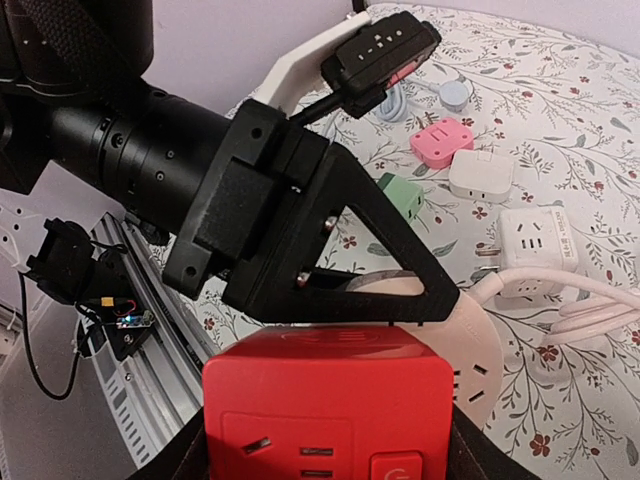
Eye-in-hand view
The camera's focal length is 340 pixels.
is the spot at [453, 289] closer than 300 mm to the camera Yes.
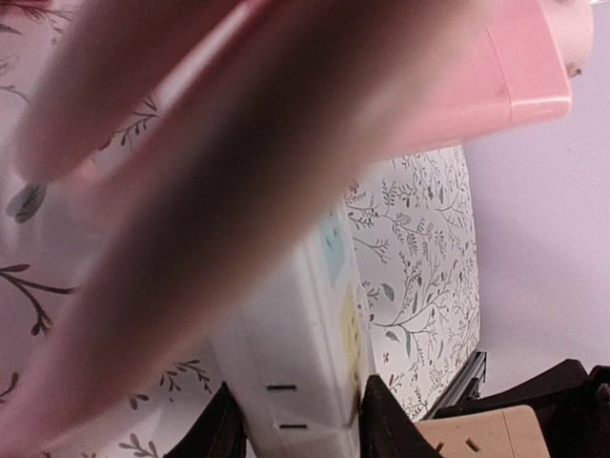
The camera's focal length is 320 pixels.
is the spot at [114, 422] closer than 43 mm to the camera No.
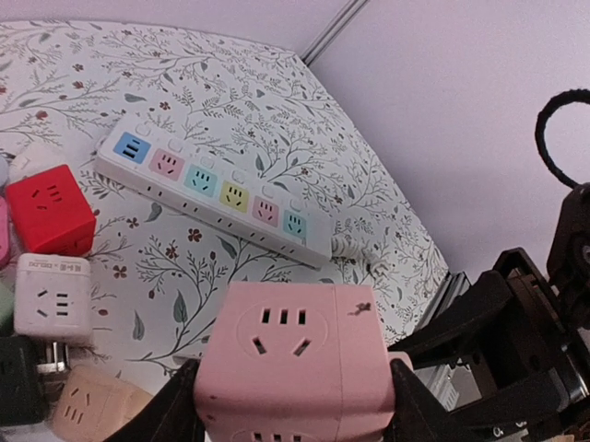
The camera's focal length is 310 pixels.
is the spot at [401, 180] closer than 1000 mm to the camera Yes.
